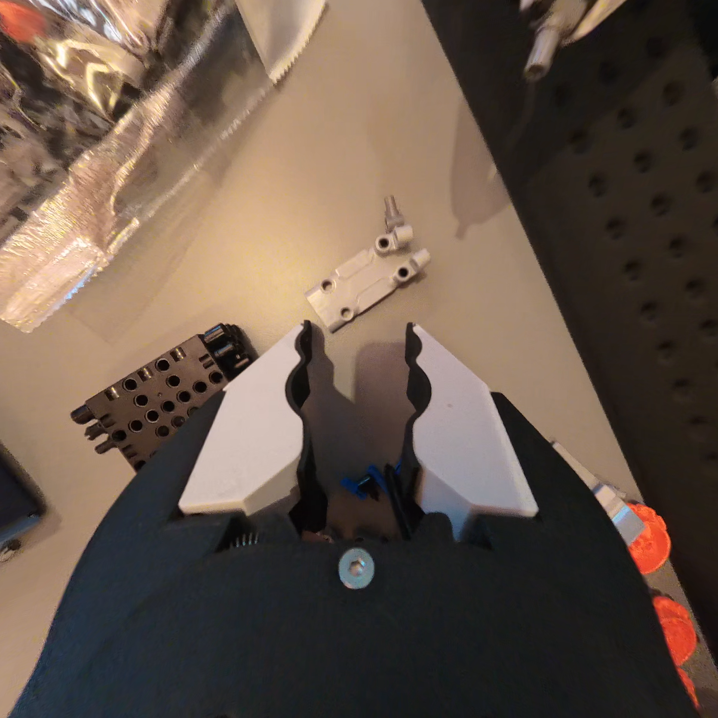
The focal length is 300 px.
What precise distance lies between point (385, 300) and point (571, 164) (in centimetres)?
10.4

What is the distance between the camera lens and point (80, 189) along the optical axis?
11.4 centimetres

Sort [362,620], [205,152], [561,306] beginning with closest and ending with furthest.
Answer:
[362,620], [205,152], [561,306]

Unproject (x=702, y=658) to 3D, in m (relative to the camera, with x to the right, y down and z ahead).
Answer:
(0.214, 0.187, 0.188)

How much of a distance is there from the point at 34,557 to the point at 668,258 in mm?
350

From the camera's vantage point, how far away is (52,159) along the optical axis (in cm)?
11.1

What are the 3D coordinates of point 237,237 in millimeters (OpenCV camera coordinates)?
(-60, -60, 149)

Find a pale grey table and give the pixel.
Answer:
[241, 248]

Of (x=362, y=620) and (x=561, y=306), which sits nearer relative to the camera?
(x=362, y=620)

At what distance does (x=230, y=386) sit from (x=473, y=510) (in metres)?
0.075

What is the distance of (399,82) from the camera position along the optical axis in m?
0.148

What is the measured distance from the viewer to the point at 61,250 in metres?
0.115

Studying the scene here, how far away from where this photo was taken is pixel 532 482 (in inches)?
2.61

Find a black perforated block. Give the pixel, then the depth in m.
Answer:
[162,399], 0.130 m

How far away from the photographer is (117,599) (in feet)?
0.160

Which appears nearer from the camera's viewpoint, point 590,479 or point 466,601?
point 466,601

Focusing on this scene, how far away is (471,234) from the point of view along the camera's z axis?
0.513 feet

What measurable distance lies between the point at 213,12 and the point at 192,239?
0.085 m

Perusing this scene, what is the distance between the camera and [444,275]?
15.7 cm

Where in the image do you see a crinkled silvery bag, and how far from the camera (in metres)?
[77, 136], 0.111 metres

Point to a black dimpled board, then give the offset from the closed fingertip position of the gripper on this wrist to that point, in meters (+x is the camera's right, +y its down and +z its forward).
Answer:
(641,232), offset (0.132, -0.044, -0.010)
